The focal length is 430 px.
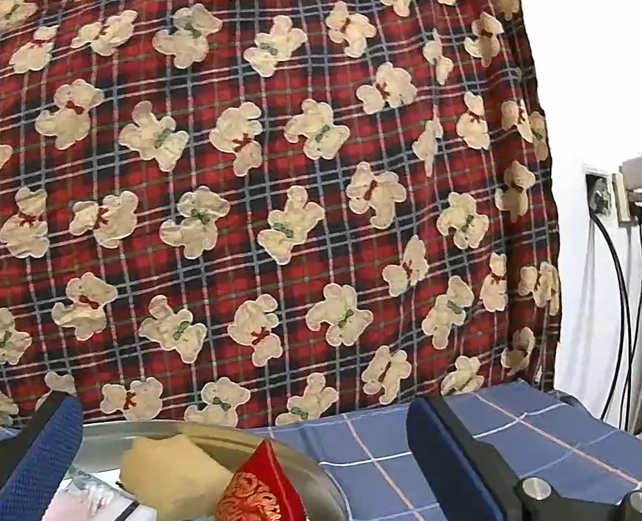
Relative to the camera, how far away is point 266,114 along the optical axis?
1.475ft

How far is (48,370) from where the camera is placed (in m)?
0.39

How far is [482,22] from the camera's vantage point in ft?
1.70

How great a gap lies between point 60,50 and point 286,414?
0.50 meters

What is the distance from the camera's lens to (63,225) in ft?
1.26

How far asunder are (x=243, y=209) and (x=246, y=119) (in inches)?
3.89

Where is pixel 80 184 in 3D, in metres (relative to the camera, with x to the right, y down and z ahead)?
(-0.247, -0.083, 0.389)

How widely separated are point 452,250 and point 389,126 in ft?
0.56

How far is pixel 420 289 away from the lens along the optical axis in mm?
515

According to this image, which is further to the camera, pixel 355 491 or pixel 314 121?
pixel 314 121

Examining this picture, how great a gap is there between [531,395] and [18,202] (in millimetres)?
650

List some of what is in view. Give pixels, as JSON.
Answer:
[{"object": "blue checked cloth", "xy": [611, 460]}]

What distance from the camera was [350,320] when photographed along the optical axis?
488 mm

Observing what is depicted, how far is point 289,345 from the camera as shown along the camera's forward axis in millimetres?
474

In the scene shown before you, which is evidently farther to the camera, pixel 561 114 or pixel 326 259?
pixel 561 114

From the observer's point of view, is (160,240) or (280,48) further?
(280,48)

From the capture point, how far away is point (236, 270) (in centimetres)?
45.5

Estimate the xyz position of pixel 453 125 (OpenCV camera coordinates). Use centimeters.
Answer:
(17.9, -17.5, 52.6)
